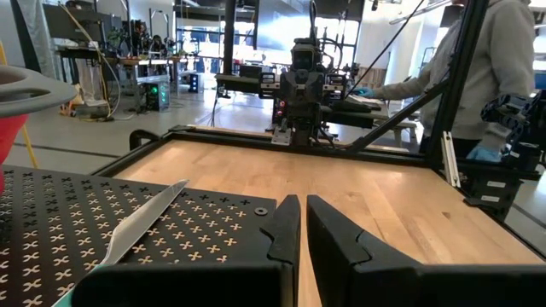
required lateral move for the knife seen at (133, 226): left
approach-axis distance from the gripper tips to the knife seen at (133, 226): 4 centimeters
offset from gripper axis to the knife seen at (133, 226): left 9 centimeters; down 4 centimeters
